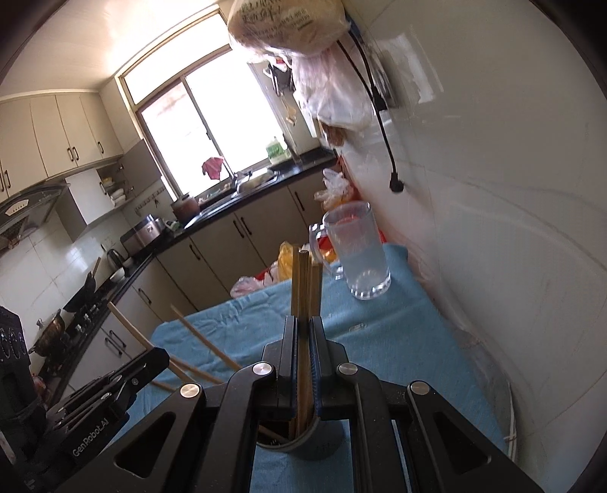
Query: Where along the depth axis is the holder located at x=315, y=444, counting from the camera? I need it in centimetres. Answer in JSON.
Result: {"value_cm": 17.3}
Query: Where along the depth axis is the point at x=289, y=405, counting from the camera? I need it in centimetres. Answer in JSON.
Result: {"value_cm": 6.6}
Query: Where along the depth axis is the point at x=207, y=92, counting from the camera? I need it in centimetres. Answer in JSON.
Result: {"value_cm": 148.0}
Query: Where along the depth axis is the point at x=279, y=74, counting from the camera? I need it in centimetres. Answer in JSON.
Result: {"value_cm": 98.6}
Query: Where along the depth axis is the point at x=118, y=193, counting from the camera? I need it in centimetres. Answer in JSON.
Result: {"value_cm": 158.9}
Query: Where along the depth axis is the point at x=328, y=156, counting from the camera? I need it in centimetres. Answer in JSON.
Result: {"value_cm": 130.9}
